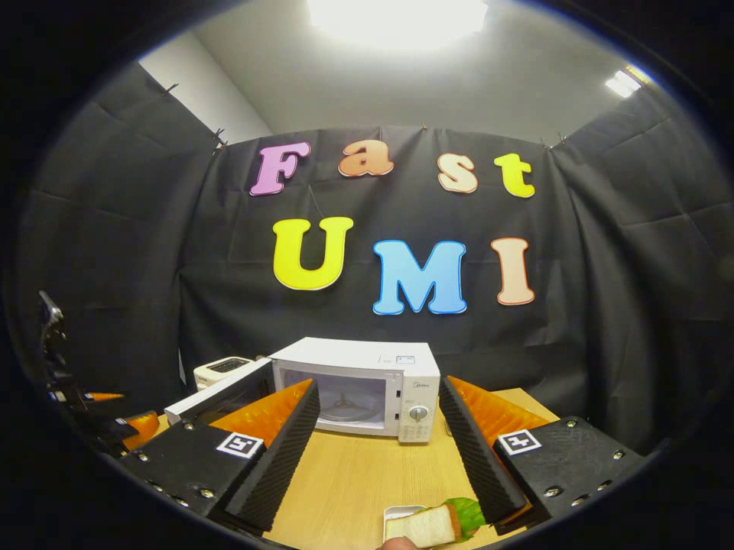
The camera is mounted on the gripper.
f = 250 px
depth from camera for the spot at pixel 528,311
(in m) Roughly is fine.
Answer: Around 0.80 m.
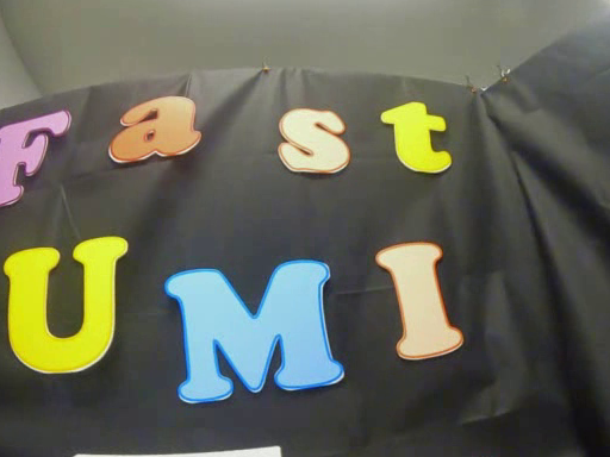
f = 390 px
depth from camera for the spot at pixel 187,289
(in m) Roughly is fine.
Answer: Around 0.75 m.
